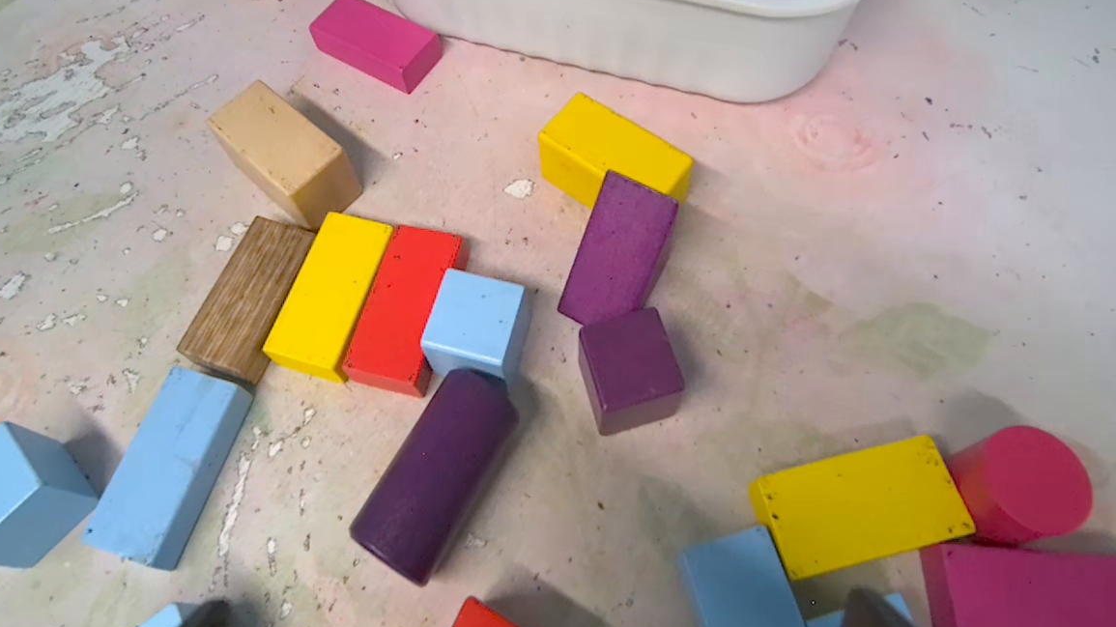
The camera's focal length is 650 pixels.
How wide is the blue block at (x=142, y=524) from the gripper's point of view (mm)? 32 millimeters
What's the end-to-end length of the yellow block at (x=857, y=507) (mm)? 60 millimeters
Which has the lower depth value, the white tub or the blue block at (x=142, y=524)? The blue block
What's the range from the camera to the yellow block at (x=857, y=507) (mm)? 206 millimeters
